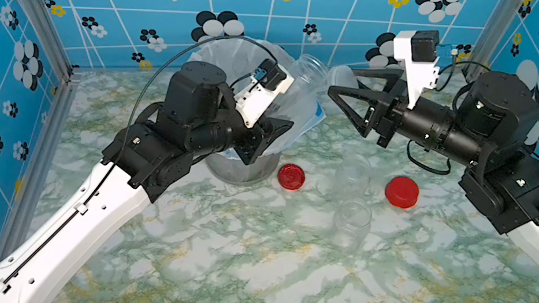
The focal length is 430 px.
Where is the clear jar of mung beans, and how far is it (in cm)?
(356, 185), 100.9 cm
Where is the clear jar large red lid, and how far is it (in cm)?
(349, 233), 92.8 cm
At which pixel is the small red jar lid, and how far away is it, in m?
(291, 177), 1.011 m
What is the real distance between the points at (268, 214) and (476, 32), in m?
0.763
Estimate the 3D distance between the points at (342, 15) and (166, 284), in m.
0.782
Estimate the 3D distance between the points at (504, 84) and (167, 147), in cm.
38.3
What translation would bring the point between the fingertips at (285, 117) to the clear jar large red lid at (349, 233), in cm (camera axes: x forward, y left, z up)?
25.2, -16.5, -25.8
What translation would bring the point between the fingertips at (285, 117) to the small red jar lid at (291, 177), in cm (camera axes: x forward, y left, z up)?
33.6, -4.9, -14.9
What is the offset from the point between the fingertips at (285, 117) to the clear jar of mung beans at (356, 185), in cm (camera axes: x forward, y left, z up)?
33.3, -20.2, -16.9
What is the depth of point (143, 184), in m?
0.464
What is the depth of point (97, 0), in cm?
108.8
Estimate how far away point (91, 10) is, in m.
1.117
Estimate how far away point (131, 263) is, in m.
0.882
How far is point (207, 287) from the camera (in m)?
0.853
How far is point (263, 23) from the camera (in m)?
1.151
